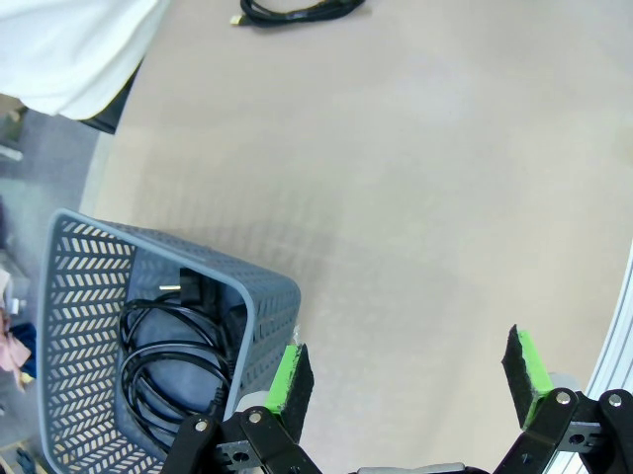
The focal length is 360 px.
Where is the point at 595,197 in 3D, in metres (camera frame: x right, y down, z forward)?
(0.264, -0.042, 0.265)

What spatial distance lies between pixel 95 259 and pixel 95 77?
0.778 feet

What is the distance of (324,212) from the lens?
0.327m

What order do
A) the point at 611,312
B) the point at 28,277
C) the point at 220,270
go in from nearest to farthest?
the point at 220,270, the point at 611,312, the point at 28,277

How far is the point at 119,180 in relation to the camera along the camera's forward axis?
0.389 metres

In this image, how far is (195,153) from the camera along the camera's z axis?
1.189 ft

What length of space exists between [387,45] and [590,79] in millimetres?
222

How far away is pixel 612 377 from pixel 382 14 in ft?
1.459

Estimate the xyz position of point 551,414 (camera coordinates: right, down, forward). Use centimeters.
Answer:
(6.3, 4.7, 7.4)

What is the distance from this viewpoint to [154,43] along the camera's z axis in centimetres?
38.7

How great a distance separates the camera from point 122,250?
350 millimetres

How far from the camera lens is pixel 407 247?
0.309 metres

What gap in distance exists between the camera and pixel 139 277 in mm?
369

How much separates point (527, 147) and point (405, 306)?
0.614 ft

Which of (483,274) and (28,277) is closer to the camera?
(483,274)

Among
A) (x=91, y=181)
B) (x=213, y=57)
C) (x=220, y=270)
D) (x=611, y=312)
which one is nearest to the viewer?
(x=220, y=270)

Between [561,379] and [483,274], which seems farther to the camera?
[483,274]

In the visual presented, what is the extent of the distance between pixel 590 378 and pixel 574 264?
0.119 metres

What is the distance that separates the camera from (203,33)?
1.210 ft

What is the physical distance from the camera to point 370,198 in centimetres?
31.8

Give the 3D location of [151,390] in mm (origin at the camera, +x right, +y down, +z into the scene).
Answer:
(-184, 164, 345)

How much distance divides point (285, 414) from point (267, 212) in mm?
257

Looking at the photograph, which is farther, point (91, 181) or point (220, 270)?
point (91, 181)
